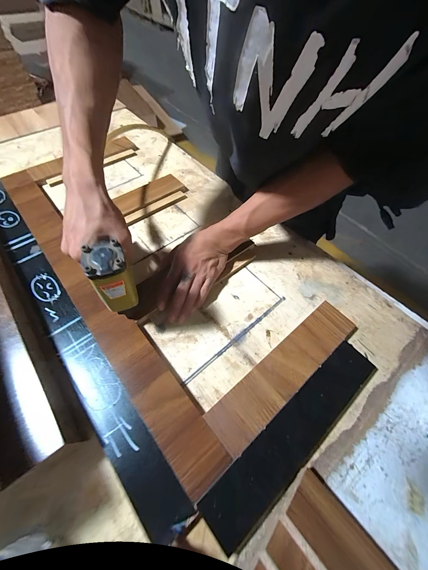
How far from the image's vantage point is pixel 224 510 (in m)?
0.257

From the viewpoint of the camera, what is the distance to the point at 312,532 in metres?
0.232

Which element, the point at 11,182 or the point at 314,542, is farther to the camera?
the point at 11,182

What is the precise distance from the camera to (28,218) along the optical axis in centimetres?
48.3

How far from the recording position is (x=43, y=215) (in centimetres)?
49.5

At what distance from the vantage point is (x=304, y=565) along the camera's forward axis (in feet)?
0.735

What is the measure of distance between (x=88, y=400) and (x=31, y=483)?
0.095 m

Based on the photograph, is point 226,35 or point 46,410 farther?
point 46,410

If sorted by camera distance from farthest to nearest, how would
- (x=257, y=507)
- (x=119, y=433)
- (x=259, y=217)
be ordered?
(x=259, y=217)
(x=119, y=433)
(x=257, y=507)

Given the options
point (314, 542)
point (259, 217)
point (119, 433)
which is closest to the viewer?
point (314, 542)

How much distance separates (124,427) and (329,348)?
1.003ft

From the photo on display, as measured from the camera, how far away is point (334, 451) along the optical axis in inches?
11.80

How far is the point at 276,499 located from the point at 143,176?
676mm

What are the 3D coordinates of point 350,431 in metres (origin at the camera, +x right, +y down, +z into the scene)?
(0.184, 0.198, 0.314)

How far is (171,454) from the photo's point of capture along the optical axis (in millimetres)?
280

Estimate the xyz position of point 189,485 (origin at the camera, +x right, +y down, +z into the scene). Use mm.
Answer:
(-28, 229, 265)

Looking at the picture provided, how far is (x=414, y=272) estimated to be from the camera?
1440 millimetres

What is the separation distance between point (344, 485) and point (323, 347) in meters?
0.165

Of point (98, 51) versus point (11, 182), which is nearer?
point (98, 51)

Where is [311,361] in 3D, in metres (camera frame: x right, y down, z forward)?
(0.143, 0.113, 0.343)

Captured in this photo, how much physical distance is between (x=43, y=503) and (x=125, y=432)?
4.14 inches

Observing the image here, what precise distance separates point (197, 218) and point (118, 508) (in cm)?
48.5

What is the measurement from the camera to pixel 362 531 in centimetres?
25.3
